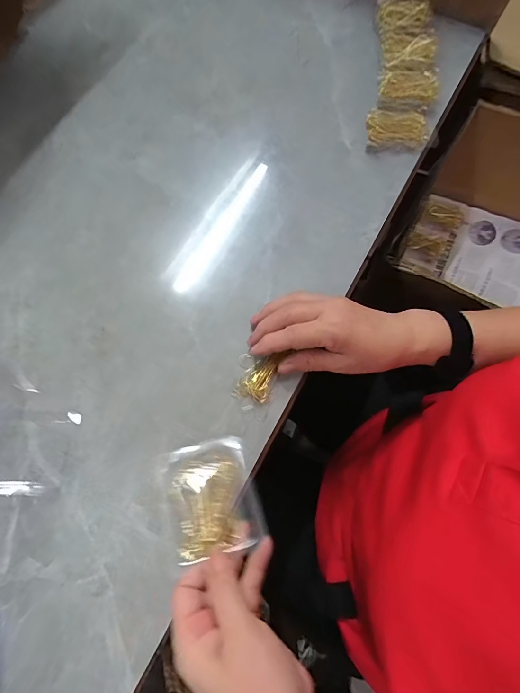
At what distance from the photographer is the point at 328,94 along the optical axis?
47.7 cm

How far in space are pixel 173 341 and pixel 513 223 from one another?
0.72 meters

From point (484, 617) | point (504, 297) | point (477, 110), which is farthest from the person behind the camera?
point (504, 297)

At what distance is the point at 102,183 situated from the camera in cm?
42.4

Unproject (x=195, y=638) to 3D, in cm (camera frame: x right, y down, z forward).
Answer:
(-4.1, 18.4, 22.7)

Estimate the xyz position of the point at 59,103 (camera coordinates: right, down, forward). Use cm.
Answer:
(-26.4, -32.1, 47.6)

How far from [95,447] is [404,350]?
0.960 feet

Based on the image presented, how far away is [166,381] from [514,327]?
0.33 m

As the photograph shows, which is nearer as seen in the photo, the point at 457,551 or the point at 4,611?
the point at 457,551

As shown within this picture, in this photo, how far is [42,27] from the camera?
0.54m

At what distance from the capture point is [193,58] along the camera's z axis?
0.50 m

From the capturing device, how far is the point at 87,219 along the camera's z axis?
0.41m

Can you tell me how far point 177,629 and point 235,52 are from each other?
0.66 meters

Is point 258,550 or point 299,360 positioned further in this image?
point 299,360

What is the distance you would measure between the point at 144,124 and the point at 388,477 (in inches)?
19.67

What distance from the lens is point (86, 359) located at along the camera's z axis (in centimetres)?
36.0

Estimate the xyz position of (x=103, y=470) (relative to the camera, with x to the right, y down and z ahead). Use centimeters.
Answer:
(-14.1, 11.2, 32.5)

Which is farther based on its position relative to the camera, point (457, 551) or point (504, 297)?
point (504, 297)

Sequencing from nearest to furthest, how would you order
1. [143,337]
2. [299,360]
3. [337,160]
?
[299,360] → [143,337] → [337,160]

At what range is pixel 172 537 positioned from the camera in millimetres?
309

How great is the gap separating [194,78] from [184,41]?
0.07 meters

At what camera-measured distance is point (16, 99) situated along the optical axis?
0.47 meters

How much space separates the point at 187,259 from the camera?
391 mm
